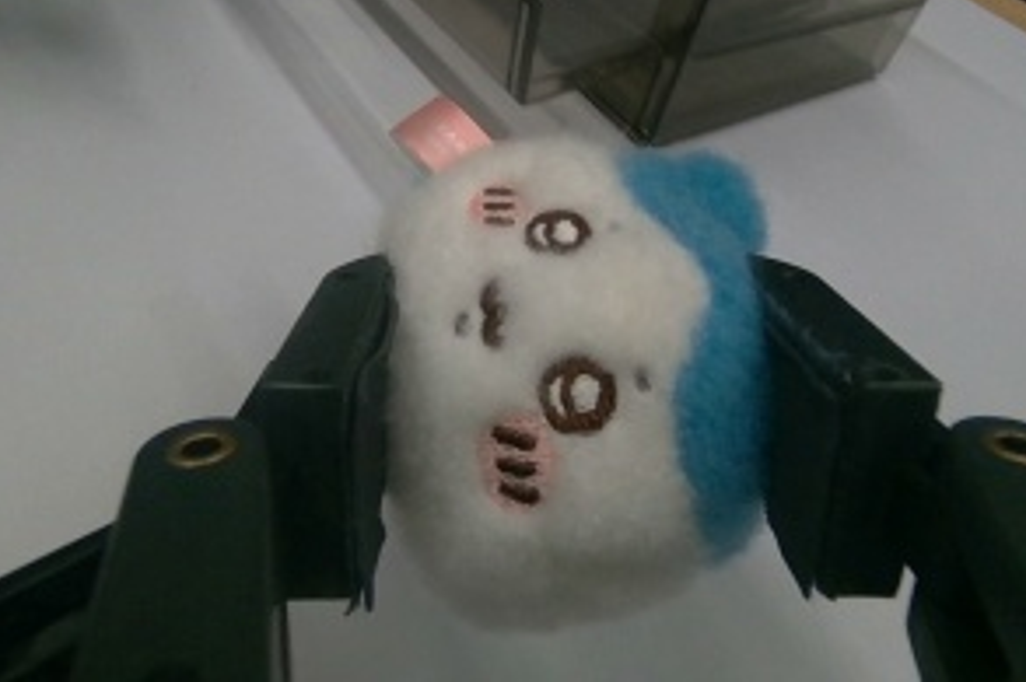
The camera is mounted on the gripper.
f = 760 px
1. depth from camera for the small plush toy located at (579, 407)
approx. 8.0 cm
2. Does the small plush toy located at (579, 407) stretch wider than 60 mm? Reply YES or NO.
NO
